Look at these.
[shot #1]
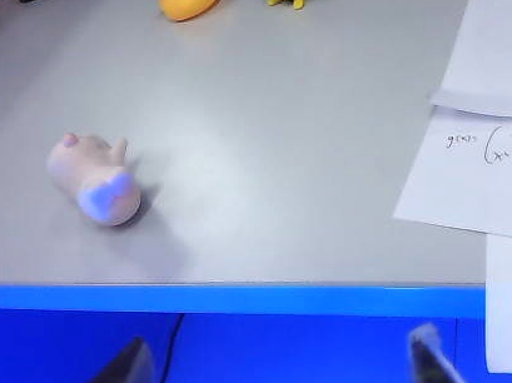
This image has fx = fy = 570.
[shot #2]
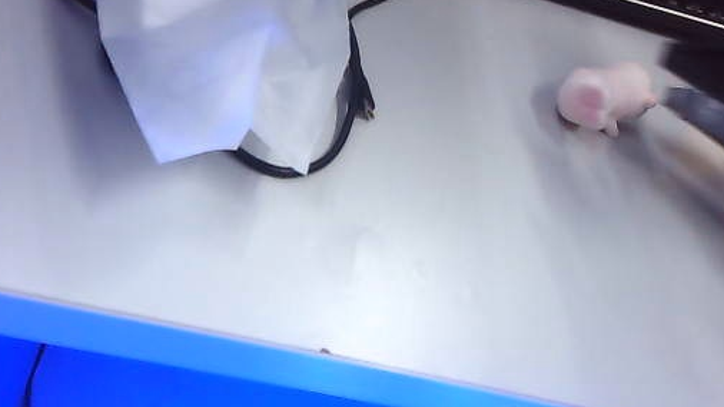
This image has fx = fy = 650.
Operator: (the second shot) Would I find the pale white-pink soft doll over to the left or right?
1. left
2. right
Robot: 2. right
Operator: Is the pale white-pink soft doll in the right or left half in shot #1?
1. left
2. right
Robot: 1. left
